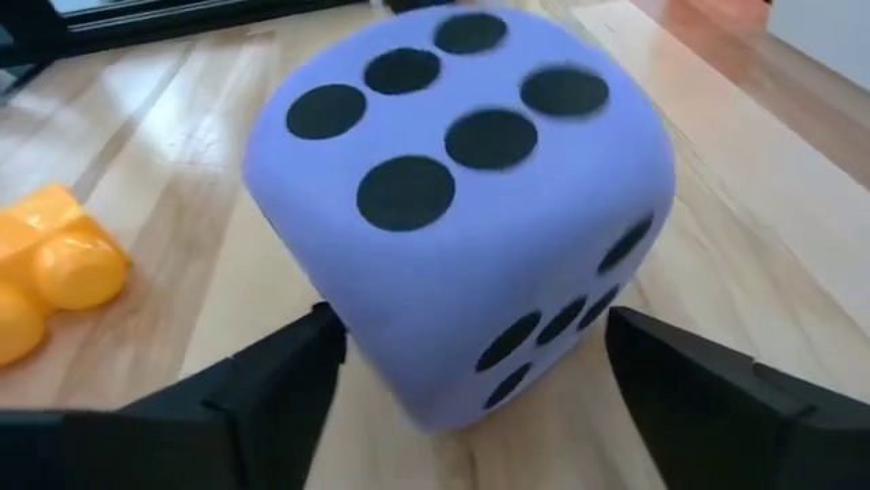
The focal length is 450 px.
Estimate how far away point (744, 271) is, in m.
0.151
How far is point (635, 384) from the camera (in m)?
0.093
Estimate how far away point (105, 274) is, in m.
0.176
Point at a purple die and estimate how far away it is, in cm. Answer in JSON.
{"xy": [460, 158], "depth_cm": 8.4}
